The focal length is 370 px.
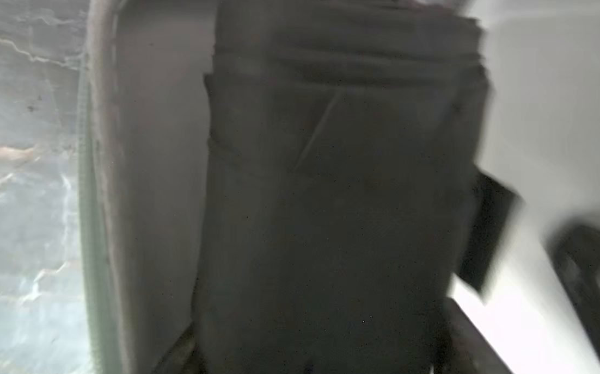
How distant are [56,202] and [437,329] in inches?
4.34

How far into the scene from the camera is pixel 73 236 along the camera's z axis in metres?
0.12

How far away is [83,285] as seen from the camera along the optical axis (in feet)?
0.41

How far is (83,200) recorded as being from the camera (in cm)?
11.8

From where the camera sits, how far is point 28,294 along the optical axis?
12.5 cm

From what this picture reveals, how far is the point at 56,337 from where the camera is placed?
0.426ft

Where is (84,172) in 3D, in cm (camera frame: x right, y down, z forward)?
(-6.3, -0.5, 11.5)

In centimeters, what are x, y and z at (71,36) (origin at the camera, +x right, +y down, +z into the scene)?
(-6.5, -4.1, 10.4)

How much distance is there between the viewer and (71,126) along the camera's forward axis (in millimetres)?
111

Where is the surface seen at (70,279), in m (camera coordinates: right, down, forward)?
(-0.070, 0.025, 0.125)

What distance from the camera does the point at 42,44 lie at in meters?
0.10

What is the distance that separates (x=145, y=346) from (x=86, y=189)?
4.9 cm

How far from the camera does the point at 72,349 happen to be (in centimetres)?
13.1

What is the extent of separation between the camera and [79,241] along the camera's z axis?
0.12 m
